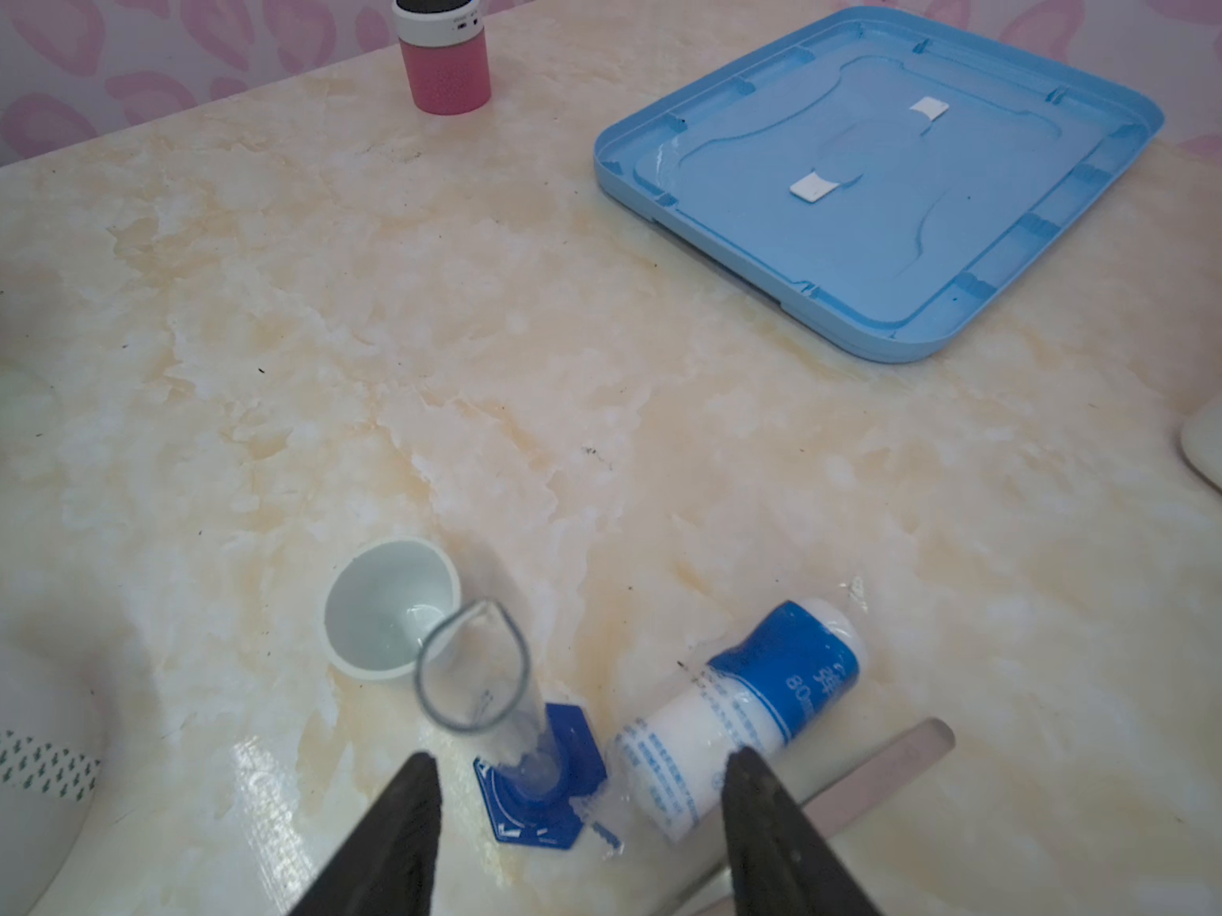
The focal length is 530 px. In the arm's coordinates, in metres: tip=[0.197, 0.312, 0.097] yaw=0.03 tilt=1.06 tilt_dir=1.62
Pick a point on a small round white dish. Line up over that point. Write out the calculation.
Small round white dish: at (390, 608)
Where the gripper would land: (579, 809)
Offset right in the image: about -0.069 m
Offset up in the image: about 0.060 m
Image right, in the arm's axes = (cos(yaw), sin(yaw)) = (cos(0.03), sin(0.03)) = (1.000, 0.030)
Image up, in the arm's axes = (-sin(yaw), cos(yaw)) = (-0.030, 1.000)
Move = offset right * image right + offset up * image up = -0.069 * (1.000, 0.030) + 0.060 * (-0.030, 1.000) = (-0.071, 0.058) m
Goal = tip + move = (0.197, 0.312) + (-0.071, 0.058) = (0.126, 0.370) m
Distance to move = sqrt((-0.071)^2 + 0.058^2) = 0.092 m
Lined up before the move (within 0.02 m)? 0.092 >= 0.02, so no
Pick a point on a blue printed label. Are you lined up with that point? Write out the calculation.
Blue printed label: at (744, 716)
Where the gripper would land: (579, 809)
Offset right in the image: about 0.048 m
Offset up in the image: about 0.021 m
Image right, in the arm's axes = (cos(yaw), sin(yaw)) = (cos(0.03), sin(0.03)) = (1.000, 0.030)
Image up, in the arm's axes = (-sin(yaw), cos(yaw)) = (-0.030, 1.000)
Move = offset right * image right + offset up * image up = 0.048 * (1.000, 0.030) + 0.021 * (-0.030, 1.000) = (0.047, 0.022) m
Goal = tip + move = (0.197, 0.312) + (0.047, 0.022) = (0.244, 0.334) m
Distance to move = sqrt(0.047^2 + 0.022^2) = 0.052 m
Lined up (within 0.02 m)? 0.052 >= 0.02, so no
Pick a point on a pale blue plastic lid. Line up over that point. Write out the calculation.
Pale blue plastic lid: at (881, 171)
Where the gripper would land: (579, 809)
Offset right in the image: about 0.197 m
Offset up in the image: about 0.330 m
Image right, in the arm's axes = (cos(yaw), sin(yaw)) = (cos(0.03), sin(0.03)) = (1.000, 0.030)
Image up, in the arm's axes = (-sin(yaw), cos(yaw)) = (-0.030, 1.000)
Move = offset right * image right + offset up * image up = 0.197 * (1.000, 0.030) + 0.330 * (-0.030, 1.000) = (0.187, 0.336) m
Goal = tip + move = (0.197, 0.312) + (0.187, 0.336) = (0.384, 0.648) m
Distance to move = sqrt(0.187^2 + 0.336^2) = 0.385 m
Lined up before the move (within 0.02 m)? 0.385 >= 0.02, so no
